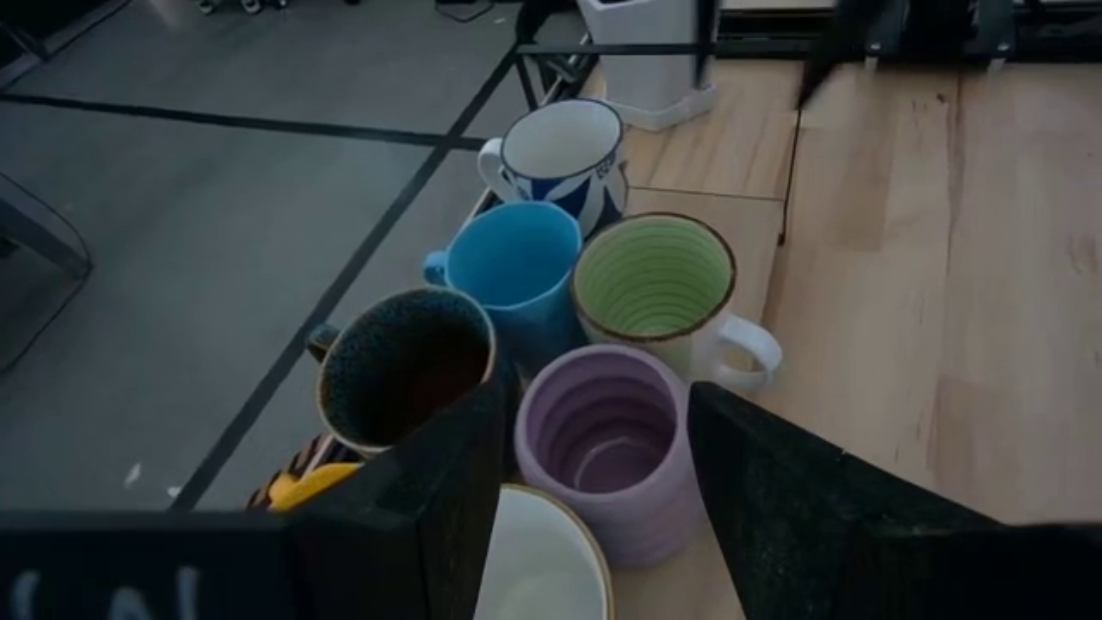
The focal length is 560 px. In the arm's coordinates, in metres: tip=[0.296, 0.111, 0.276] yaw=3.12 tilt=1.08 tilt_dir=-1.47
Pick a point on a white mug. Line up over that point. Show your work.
White mug: pixel (543, 560)
Spot straight below the gripper: below the image
Error right in the image ≈ -0.044 m
Error up in the image ≈ 0.013 m
Image right, in the arm's axes = (cos(yaw), sin(yaw)) = (cos(3.12), sin(3.12)) = (-1.000, 0.022)
Image up, in the arm's axes = (-sin(yaw), cos(yaw)) = (-0.022, -1.000)
Move = error right × image right + error up × image up = -0.044 × (-1.000, 0.022) + 0.013 × (-0.022, -1.000) = (0.044, -0.014) m
New position = tip + move = (0.296, 0.111) + (0.044, -0.014) = (0.340, 0.097) m
Distance to move = √(0.044² + (-0.014)²) = 0.046 m
Lined up before moving (within 0.02 m)? 0.046 ≥ 0.02, so no
